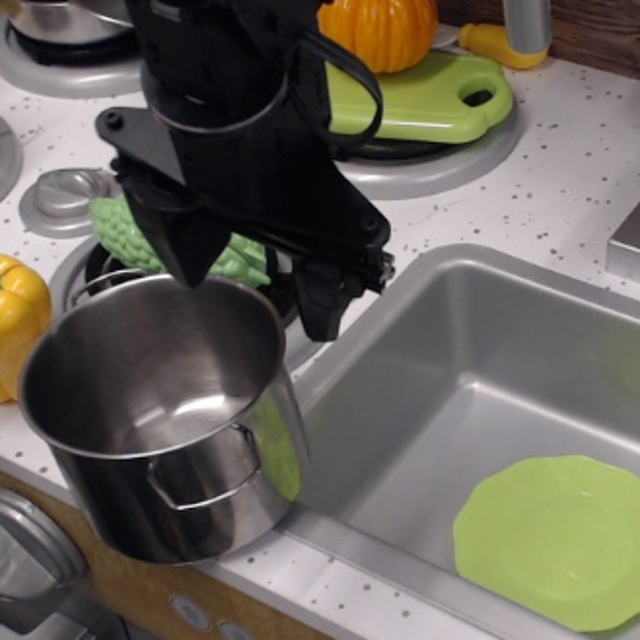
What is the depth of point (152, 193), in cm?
37.9
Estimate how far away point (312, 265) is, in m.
0.37
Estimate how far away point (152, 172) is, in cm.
37.7
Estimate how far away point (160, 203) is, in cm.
38.0
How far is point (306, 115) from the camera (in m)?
0.36
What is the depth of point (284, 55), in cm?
31.0
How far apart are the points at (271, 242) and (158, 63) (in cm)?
8.1
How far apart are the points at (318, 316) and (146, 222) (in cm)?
6.4
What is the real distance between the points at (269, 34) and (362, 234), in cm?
7.4
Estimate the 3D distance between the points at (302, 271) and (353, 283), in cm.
1.8
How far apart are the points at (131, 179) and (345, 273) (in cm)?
7.6
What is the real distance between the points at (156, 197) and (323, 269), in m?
0.06
